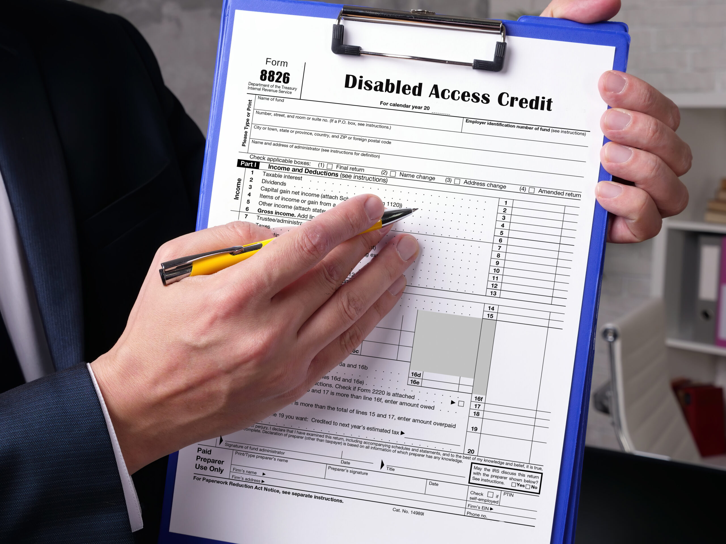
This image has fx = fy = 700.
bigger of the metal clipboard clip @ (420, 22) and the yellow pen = yellow pen
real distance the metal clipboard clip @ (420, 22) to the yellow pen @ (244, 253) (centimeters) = 16.3
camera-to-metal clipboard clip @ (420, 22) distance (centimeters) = 39.1
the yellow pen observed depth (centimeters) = 36.5
